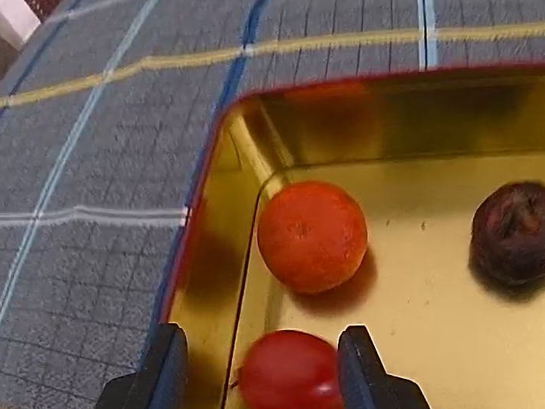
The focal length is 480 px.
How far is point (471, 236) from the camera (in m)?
0.15
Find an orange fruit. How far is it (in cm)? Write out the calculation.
Pixel: (310, 232)
Endpoints: (273, 197), (352, 276)
Span in the image = sqrt((352 - 273)^2 + (276 - 197)^2) = 112 px
Physical span ≈ 3.7 cm
Distance from the camera = focal length * physical span / span in the image = 480 * 3.7 / 112 = 15.9 cm
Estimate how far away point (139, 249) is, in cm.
21.0
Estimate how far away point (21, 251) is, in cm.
23.8
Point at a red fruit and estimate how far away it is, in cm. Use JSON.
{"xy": [288, 375], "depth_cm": 13.1}
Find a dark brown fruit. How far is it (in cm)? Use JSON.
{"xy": [525, 229], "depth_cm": 13.2}
